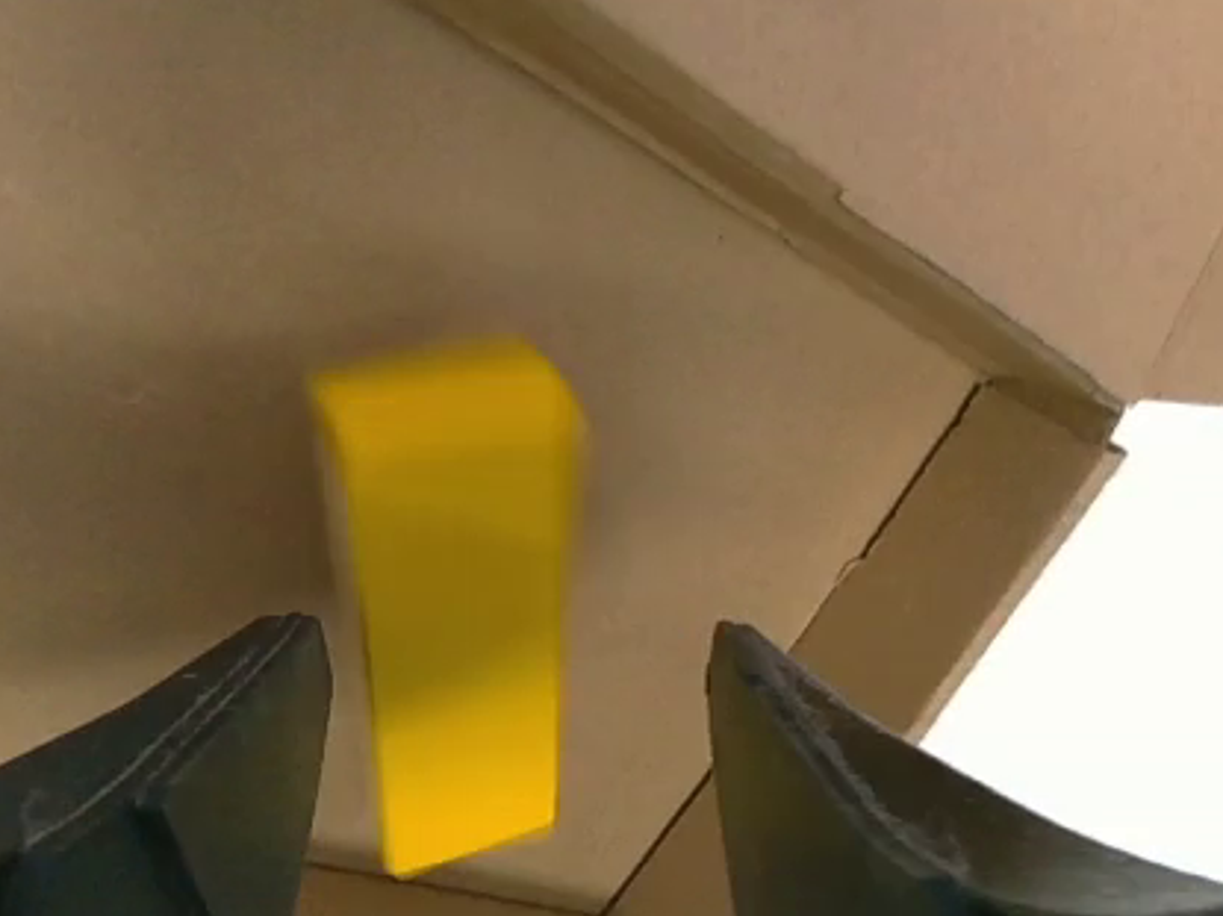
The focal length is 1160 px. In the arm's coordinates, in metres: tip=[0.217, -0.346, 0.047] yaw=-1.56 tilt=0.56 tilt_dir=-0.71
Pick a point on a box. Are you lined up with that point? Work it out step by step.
Box: at (42, 122)
Going straight down, the gripper lands at: (478, 580)
Offset right in the image ≈ -0.046 m
Offset up in the image ≈ 0.062 m
Image right, in the arm's axes = (cos(yaw), sin(yaw)) = (cos(-1.56), sin(-1.56)) = (0.011, -1.000)
Image up, in the arm's axes = (-sin(yaw), cos(yaw)) = (1.000, 0.011)
Move = offset right × image right + offset up × image up = -0.046 × (0.011, -1.000) + 0.062 × (1.000, 0.011) = (0.061, 0.047) m
New position = tip + move = (0.217, -0.346) + (0.061, 0.047) = (0.278, -0.299) m
Length of the move = √(0.061² + 0.047²) = 0.077 m
Lined up (within 0.02 m)? 0.077 ≥ 0.02, so no
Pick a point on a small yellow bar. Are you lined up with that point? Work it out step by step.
Small yellow bar: at (455, 440)
Going straight down, the gripper lands at: (478, 580)
Offset right in the image ≈ -0.003 m
Offset up in the image ≈ 0.023 m
Image right, in the arm's axes = (cos(yaw), sin(yaw)) = (cos(-1.56), sin(-1.56)) = (0.011, -1.000)
Image up, in the arm's axes = (-sin(yaw), cos(yaw)) = (1.000, 0.011)
Move = offset right × image right + offset up × image up = -0.003 × (0.011, -1.000) + 0.023 × (1.000, 0.011) = (0.023, 0.003) m
New position = tip + move = (0.217, -0.346) + (0.023, 0.003) = (0.240, -0.343) m
Length of the move = √(0.023² + 0.003²) = 0.023 m
Lined up (within 0.02 m)? 0.023 ≥ 0.02, so no
